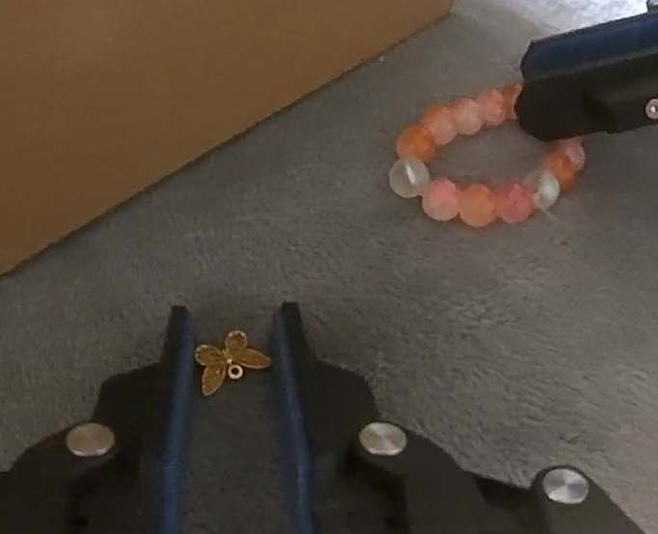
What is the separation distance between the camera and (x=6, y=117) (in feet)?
0.287

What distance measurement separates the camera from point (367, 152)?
145 millimetres

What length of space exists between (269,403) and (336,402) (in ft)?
0.062

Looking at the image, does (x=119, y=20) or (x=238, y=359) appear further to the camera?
(x=238, y=359)

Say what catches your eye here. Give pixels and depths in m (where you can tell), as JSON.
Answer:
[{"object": "grey blanket", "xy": [321, 232], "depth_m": 0.131}, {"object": "bracelet", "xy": [456, 198]}, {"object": "small gold butterfly charm", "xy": [229, 363], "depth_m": 0.112}]

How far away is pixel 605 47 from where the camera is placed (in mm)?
131

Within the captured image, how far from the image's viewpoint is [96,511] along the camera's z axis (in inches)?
2.75

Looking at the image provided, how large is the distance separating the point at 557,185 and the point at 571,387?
0.050 metres

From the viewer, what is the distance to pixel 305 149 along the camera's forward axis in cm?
14.4

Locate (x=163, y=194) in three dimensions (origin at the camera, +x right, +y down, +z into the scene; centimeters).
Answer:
(-3.8, -1.6, 13.3)

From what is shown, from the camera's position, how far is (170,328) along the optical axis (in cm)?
10.7

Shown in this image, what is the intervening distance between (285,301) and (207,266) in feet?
0.060

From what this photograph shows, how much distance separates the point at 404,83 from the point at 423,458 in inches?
4.36

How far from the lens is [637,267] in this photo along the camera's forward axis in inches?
5.03

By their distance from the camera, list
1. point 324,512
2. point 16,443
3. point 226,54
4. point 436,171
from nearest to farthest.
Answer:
point 324,512, point 16,443, point 226,54, point 436,171

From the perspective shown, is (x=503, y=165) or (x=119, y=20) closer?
(x=119, y=20)

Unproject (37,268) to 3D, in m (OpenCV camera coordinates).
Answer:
(-0.062, 0.002, 0.118)

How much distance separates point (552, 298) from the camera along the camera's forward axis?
124mm
